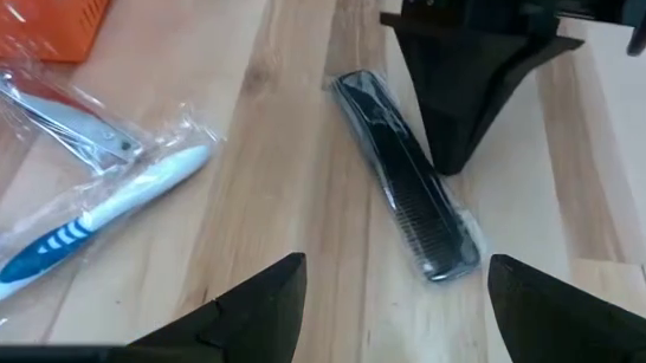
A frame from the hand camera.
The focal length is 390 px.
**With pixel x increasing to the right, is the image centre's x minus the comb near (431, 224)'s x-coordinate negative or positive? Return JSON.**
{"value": "negative"}

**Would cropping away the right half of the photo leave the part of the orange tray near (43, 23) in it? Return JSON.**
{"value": "yes"}

